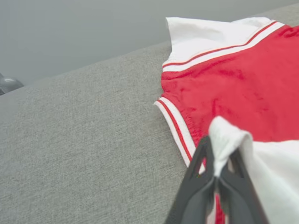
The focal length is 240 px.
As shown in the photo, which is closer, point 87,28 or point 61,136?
point 61,136

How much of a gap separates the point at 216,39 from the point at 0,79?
508 mm

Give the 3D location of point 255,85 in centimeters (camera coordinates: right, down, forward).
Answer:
(10.2, -2.7, 22.2)

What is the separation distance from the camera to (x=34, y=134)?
0.895 ft

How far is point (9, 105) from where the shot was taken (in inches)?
12.93

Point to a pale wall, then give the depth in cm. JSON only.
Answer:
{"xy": [64, 5], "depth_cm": 48.6}

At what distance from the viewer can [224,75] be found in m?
0.248

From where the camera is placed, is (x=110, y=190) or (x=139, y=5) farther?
(x=139, y=5)

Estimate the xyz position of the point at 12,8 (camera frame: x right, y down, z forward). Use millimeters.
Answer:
(-235, -181, 488)

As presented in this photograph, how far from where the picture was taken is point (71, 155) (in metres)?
0.236

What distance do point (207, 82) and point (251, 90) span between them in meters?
0.047

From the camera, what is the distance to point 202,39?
29.5 cm

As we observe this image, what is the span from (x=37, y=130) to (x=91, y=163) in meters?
0.085

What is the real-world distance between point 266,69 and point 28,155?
247 mm

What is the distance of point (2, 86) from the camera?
60.3cm

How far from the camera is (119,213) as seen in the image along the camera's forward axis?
0.604 ft

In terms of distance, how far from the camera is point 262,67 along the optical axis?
0.772 feet

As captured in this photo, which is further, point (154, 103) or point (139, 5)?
point (139, 5)
